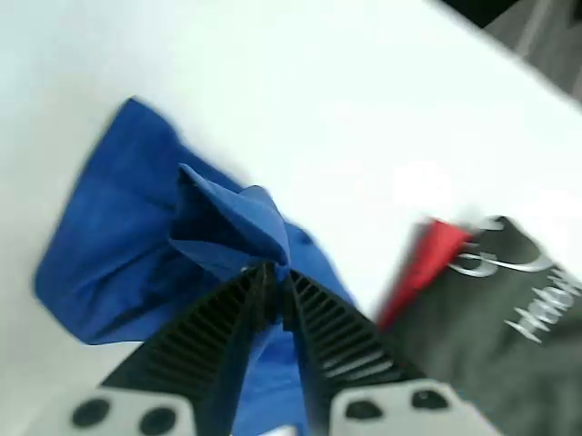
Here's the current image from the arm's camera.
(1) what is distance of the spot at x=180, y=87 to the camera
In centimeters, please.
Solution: Depth: 29.8 centimetres.
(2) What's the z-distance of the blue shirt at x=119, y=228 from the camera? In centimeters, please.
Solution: Close to 27.2 centimetres.
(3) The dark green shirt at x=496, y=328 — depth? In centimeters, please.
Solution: 27.4 centimetres.
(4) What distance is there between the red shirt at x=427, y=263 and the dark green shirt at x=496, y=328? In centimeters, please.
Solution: Straight line: 5.9 centimetres.
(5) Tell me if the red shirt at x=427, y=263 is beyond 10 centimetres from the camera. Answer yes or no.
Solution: Yes.
